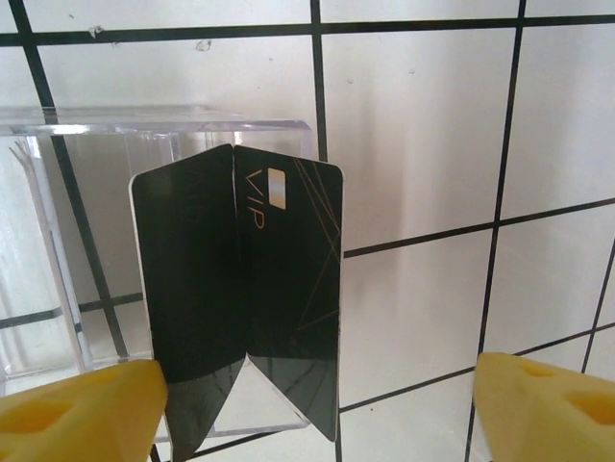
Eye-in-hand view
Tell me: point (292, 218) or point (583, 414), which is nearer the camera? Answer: point (583, 414)
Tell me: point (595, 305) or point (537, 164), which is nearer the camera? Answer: point (537, 164)
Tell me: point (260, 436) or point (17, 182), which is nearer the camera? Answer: point (17, 182)
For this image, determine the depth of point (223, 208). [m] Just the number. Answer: 0.116
